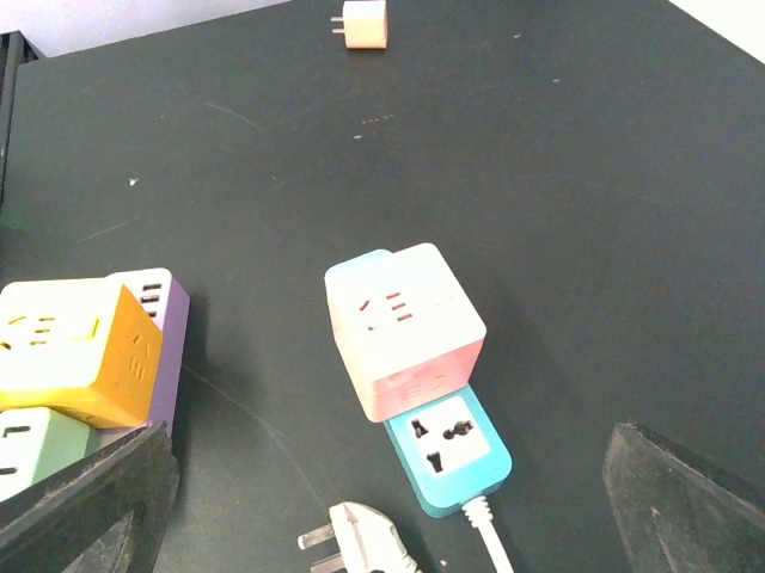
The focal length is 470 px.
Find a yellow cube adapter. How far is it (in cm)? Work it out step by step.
Pixel: (80, 345)
Edge pixels: (81, 279), (81, 419)
Apparent size = 419 - 279 = 140 px
Real size: about 6.9 cm
Depth = focal length * real size / apparent size = 470 * 6.9 / 140 = 23.2 cm
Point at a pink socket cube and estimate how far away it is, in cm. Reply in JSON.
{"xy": [408, 327], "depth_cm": 20.9}
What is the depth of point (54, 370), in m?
0.208
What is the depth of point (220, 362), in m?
0.305
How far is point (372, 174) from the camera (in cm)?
39.2
